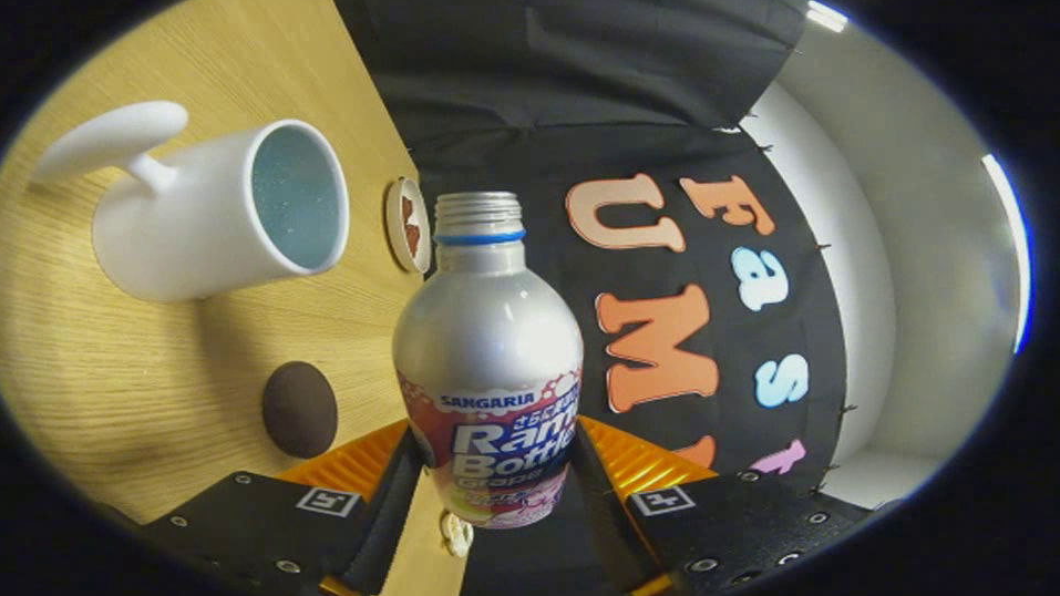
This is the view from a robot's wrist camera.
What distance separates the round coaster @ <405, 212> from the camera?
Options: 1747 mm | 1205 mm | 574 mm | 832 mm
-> 574 mm
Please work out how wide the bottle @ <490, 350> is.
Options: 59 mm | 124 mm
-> 59 mm
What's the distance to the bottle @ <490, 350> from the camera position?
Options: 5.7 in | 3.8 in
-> 3.8 in
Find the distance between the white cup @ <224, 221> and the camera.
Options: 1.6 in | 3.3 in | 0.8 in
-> 3.3 in
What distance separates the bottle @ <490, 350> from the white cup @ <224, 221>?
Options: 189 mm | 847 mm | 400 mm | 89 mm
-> 89 mm
